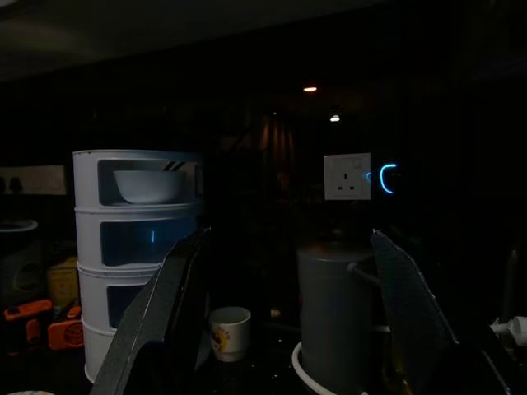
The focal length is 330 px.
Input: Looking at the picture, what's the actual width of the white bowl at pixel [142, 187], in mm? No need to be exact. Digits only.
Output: 56
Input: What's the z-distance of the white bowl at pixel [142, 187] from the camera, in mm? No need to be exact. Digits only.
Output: 554
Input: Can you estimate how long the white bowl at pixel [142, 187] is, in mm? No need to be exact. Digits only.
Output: 103
